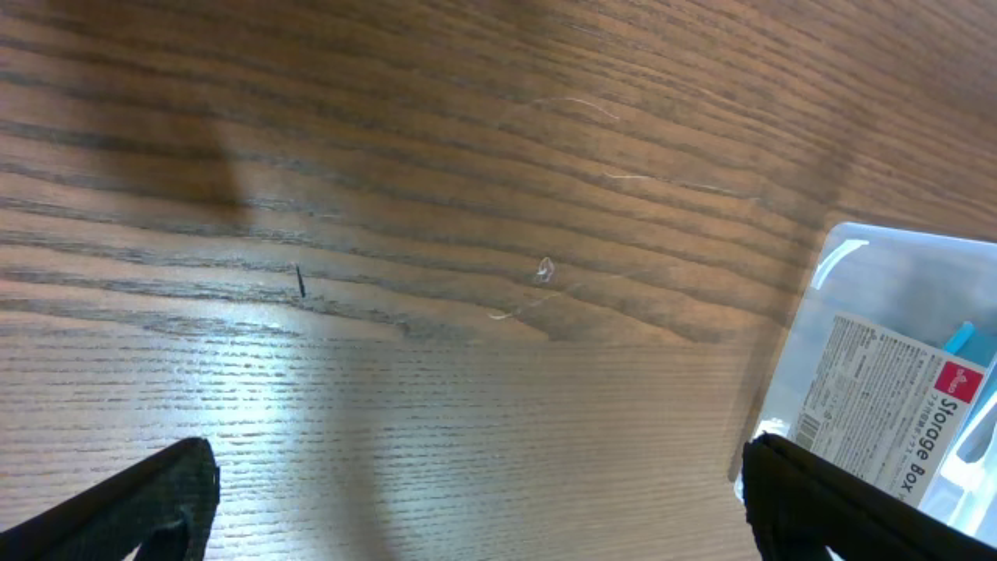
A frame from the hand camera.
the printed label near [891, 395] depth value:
209 millimetres
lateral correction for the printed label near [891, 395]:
right
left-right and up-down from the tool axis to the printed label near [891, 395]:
164 millimetres to the right, then 62 millimetres down
